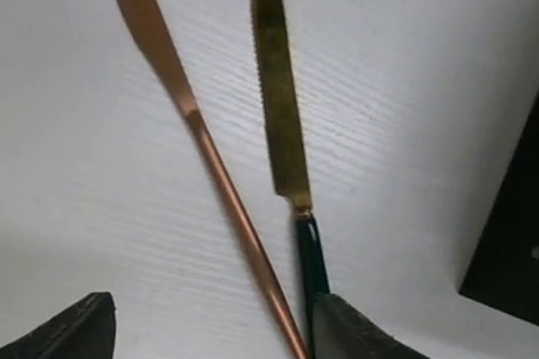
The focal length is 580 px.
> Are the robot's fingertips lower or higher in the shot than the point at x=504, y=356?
Higher
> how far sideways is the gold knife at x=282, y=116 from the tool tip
Right 0.028 m
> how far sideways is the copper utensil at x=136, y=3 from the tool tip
Left 0.032 m
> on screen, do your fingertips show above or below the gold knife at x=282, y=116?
Below
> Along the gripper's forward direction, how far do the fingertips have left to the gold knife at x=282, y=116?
0.123 m
